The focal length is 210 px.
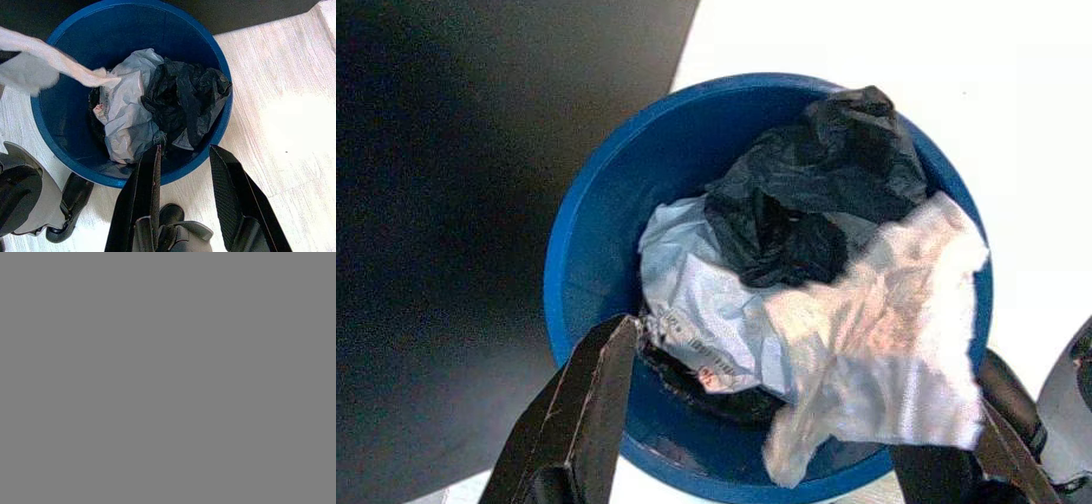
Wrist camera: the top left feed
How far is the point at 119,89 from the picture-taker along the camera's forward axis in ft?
1.374

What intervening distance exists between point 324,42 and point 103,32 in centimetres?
68.3

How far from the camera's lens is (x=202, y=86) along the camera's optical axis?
1.063 ft

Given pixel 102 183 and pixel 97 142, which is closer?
pixel 102 183

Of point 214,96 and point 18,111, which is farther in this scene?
point 18,111

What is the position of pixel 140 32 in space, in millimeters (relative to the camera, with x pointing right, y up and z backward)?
(-53, 179, -413)

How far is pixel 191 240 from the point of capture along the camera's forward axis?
26.9cm

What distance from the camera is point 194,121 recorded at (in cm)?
32.4

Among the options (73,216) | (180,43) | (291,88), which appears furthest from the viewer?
(291,88)

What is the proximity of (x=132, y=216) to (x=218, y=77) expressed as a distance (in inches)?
10.25

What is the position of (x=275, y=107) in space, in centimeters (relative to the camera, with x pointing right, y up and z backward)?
(32.0, 4.8, -62.8)

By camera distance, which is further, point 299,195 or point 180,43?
point 299,195

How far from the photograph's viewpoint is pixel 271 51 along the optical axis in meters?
0.654

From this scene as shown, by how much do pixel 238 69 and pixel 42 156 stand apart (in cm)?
61.1

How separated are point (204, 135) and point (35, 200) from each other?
10.04 inches

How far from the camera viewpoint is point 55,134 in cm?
31.8

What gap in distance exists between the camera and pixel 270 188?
590mm

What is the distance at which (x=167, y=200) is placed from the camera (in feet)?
1.880

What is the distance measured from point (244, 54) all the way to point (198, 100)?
410mm

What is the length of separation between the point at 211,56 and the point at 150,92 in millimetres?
138

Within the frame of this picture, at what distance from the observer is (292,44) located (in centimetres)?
66.1

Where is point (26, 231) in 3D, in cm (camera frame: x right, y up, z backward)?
(-21.0, -16.1, -31.7)

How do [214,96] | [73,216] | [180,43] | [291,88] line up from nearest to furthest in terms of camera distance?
1. [214,96]
2. [180,43]
3. [73,216]
4. [291,88]
